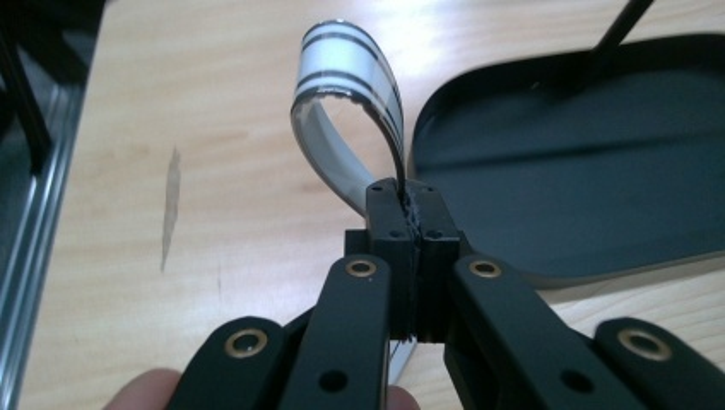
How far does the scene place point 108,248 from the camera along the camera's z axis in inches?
9.09

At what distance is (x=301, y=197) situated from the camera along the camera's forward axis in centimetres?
24.7

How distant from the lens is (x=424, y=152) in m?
0.257

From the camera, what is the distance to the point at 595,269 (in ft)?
0.721

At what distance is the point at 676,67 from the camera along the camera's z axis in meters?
0.287

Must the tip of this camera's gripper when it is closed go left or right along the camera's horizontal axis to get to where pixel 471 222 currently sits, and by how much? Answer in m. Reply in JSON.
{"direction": "right", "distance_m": 0.059}

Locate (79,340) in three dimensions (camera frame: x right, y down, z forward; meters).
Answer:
(-0.158, 0.076, 0.206)

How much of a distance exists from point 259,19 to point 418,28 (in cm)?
14.2

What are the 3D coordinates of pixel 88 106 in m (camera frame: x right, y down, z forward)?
(-0.213, -0.077, 0.286)

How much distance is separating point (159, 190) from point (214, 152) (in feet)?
0.145

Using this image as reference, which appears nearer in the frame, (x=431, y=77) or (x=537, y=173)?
(x=537, y=173)

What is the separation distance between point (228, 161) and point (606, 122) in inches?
10.77

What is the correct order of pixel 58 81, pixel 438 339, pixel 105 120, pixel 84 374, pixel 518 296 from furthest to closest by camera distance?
pixel 58 81 → pixel 105 120 → pixel 84 374 → pixel 438 339 → pixel 518 296

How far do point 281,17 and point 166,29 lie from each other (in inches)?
4.01

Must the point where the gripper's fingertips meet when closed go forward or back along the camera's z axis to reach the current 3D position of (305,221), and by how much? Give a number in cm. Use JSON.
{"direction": "forward", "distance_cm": 12.5}

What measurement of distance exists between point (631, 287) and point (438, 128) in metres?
0.154

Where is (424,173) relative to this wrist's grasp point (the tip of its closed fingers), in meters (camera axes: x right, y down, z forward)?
(0.032, -0.029, 0.137)

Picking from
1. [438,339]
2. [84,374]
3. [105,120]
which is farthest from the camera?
[105,120]

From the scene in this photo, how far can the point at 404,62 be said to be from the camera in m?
0.304

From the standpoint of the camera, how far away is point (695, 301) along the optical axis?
0.211 metres

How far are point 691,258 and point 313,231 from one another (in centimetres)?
21.7

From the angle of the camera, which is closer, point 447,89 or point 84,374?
point 84,374

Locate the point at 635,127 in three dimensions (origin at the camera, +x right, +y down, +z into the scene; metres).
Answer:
(0.197, -0.057, 0.266)

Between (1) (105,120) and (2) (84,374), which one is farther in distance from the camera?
(1) (105,120)

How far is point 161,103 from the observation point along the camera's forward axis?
287 millimetres

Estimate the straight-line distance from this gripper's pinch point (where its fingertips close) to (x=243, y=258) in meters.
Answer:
0.142

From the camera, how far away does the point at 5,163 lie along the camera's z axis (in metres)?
1.047
